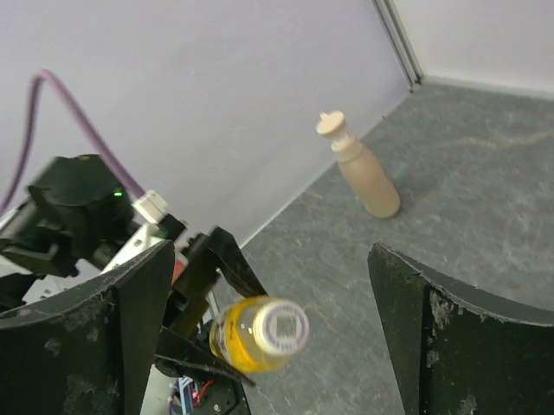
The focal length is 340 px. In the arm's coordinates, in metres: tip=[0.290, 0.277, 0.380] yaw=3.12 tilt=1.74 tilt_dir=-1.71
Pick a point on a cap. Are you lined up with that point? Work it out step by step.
Cap: pixel (276, 326)
Where the gripper would land if lowered straight down: below the picture
Error right in the picture ≈ -0.033 m
Error up in the picture ≈ 0.001 m
Picture right, in the arm's axes = (cos(yaw), sin(yaw)) = (cos(3.12), sin(3.12)) = (-1.000, 0.022)
Picture up, in the arm's axes = (-sin(yaw), cos(yaw)) = (-0.022, -1.000)
Move = error right · picture right + error up · picture up = -0.033 · (-1.000, 0.022) + 0.001 · (-0.022, -1.000) = (0.033, -0.002) m
Target = tip + move = (0.290, 0.277) + (0.033, -0.002) = (0.323, 0.275) m
Distance to move = √(0.033² + (-0.002)²) = 0.033 m
Lined up (within 0.02 m)? 0.033 ≥ 0.02, so no
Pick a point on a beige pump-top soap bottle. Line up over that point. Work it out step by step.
Beige pump-top soap bottle: pixel (361, 177)
Where the gripper would land if lowered straight down: below the picture
Error right in the picture ≈ 0.010 m
Error up in the picture ≈ 0.352 m
Picture right, in the arm's axes = (cos(yaw), sin(yaw)) = (cos(3.12), sin(3.12)) = (-1.000, 0.022)
Picture up, in the arm's axes = (-sin(yaw), cos(yaw)) = (-0.022, -1.000)
Move = error right · picture right + error up · picture up = 0.010 · (-1.000, 0.022) + 0.352 · (-0.022, -1.000) = (-0.018, -0.352) m
Target = tip + move = (0.290, 0.277) + (-0.018, -0.352) = (0.272, -0.075) m
Distance to move = √((-0.018)² + (-0.352)²) = 0.352 m
Lined up before the move (within 0.02 m)? 0.352 ≥ 0.02, so no
